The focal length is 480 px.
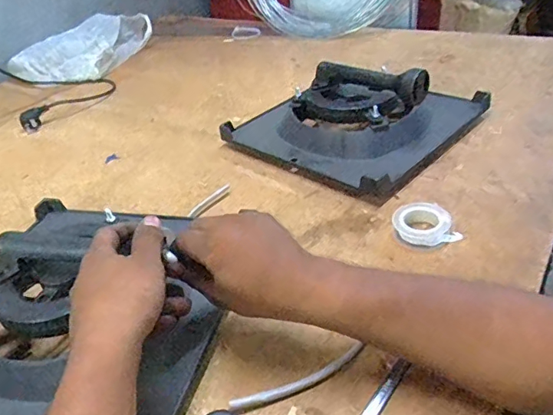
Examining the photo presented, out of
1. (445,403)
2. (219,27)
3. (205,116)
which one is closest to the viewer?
(445,403)

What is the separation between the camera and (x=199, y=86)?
0.98 metres

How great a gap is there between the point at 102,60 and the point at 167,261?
34.19 inches

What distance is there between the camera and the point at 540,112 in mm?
725

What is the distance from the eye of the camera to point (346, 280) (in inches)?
14.29

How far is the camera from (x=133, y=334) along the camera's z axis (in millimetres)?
301

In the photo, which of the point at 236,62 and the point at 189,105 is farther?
the point at 236,62

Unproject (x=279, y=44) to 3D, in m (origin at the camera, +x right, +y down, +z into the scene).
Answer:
(0.007, -0.400, 1.179)

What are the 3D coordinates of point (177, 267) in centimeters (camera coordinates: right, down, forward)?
(-8.2, 5.0, 39.7)

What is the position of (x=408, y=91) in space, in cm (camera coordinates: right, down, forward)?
(17.9, -15.7, 65.0)

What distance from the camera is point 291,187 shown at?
2.122 ft

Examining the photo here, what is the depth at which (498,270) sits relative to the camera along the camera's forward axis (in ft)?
1.56

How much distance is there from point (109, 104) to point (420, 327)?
0.86m

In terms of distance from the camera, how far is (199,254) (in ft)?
1.20

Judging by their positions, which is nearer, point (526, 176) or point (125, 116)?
point (526, 176)

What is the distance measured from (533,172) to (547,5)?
88.59 inches

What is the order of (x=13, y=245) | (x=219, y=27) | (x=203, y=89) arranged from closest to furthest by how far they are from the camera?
(x=13, y=245) → (x=203, y=89) → (x=219, y=27)

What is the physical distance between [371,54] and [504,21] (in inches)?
49.08

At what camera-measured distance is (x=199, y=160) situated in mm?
731

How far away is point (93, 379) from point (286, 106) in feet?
1.88

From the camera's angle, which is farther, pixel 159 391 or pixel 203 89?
pixel 203 89

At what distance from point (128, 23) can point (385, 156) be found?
0.93 metres

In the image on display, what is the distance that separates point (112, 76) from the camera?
3.734 ft
